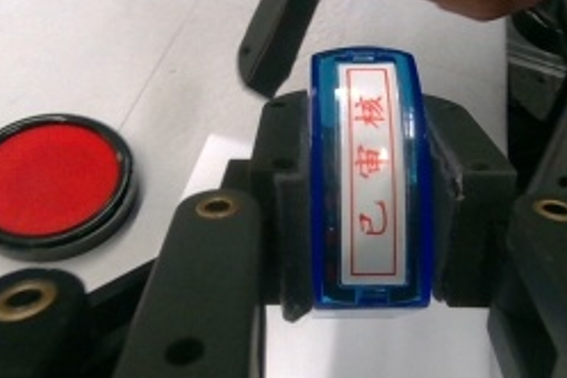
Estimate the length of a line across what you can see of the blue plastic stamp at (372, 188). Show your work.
Real size ~ 5.4 cm
Opposite edges: (370, 48), (374, 305)
Size in pixels = sqrt((374 - 370)**2 + (305 - 48)**2) = 257 px
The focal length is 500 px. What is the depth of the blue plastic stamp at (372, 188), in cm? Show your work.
Depth = focal length * real size / size in pixels = 500 * 5.4 / 257 = 10.5 cm
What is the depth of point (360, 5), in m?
0.327
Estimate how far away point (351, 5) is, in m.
0.326
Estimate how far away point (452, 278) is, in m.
0.092
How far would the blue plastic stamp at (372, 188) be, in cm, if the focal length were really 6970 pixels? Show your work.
Depth = focal length * real size / size in pixels = 6970 * 5.4 / 257 = 146.5 cm
